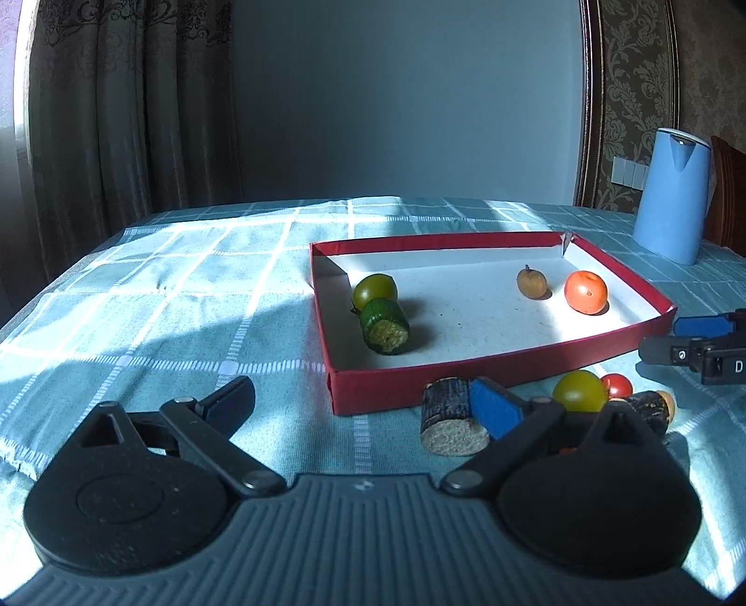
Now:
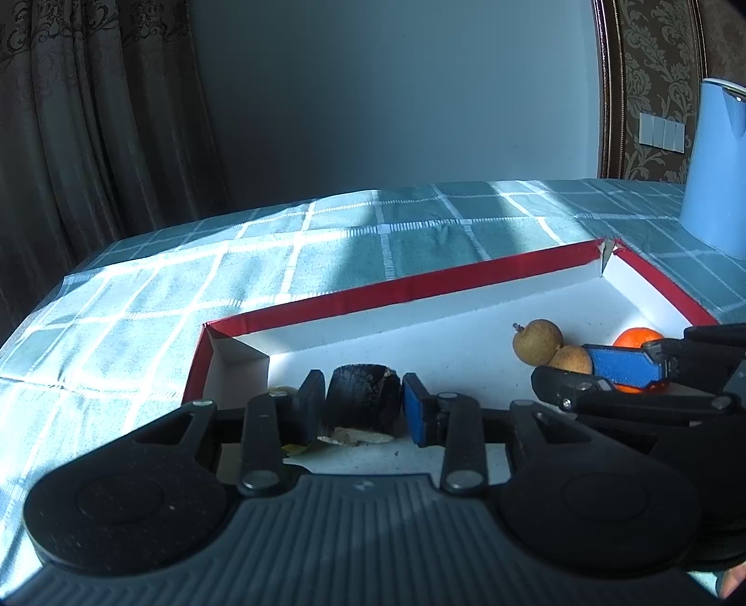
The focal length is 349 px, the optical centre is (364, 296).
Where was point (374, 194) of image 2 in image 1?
[398, 199]
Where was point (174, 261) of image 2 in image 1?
[246, 224]
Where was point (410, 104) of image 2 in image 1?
[418, 133]
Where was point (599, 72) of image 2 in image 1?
[582, 120]
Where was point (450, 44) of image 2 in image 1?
[458, 86]
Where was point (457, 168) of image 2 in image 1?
[452, 193]
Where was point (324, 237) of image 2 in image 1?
[370, 219]
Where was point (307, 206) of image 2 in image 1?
[345, 201]
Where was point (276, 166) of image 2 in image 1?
[292, 174]
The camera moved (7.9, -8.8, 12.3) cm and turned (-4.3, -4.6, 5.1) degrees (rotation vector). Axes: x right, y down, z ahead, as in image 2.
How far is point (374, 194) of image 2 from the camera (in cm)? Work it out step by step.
In image 1: (398, 199)
Lens distortion: small
Corrected for the turn = (398, 199) rotated by (4.3, 4.6, -5.1) degrees = (417, 165)
Shift in x = 417 - 374 = 43 px
Pixels from centre = 417 - 364 = 53 px
Depth = (focal length * move right - pixels from centre * move ahead) / shift = (349 * 7.9 - 53 * 12.3) / 43 = (2757.1 - 651.9) / 43 = 2105.2 / 43 = 49.0 cm
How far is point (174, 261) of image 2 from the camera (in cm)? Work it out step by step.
In image 1: (246, 224)
Lens distortion: too large to triangulate
Depth by eye ~ 36.9 cm
